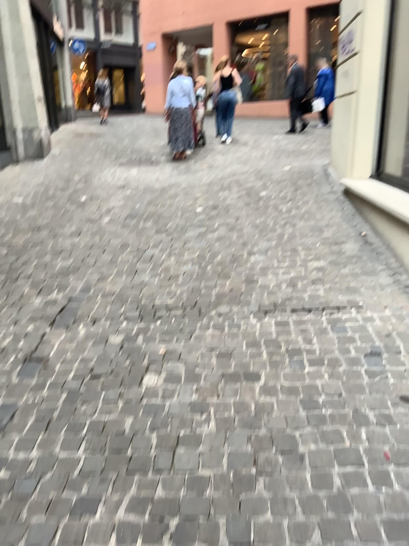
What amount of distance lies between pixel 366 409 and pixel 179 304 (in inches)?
55.9

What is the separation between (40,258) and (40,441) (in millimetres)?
2330

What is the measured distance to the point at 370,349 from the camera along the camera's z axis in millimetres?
2373

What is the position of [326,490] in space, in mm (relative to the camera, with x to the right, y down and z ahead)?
(428, 782, 1598)

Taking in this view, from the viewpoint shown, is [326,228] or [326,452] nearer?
[326,452]

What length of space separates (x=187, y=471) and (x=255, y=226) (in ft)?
9.90

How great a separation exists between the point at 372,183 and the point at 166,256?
2008mm

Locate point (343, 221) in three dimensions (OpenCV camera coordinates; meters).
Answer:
(1.33, -0.43, 4.36)

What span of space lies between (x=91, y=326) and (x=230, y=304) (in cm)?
89

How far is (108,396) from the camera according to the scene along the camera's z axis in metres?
2.17

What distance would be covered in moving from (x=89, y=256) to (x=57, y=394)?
1.90 m

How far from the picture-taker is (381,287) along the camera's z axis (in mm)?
3037

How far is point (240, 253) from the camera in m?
3.81

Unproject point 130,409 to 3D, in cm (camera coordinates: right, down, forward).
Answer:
(-33, 65, 207)

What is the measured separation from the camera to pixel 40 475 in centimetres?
174

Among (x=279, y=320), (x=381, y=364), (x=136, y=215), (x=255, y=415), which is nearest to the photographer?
(x=255, y=415)

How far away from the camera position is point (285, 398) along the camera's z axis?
6.79ft

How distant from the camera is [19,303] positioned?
10.5 feet

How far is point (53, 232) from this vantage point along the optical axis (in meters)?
4.40

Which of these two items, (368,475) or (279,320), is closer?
(368,475)

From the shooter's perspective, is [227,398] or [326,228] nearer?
[227,398]

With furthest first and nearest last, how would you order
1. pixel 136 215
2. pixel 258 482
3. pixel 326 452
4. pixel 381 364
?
pixel 136 215, pixel 381 364, pixel 326 452, pixel 258 482

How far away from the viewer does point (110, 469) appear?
1.75 m
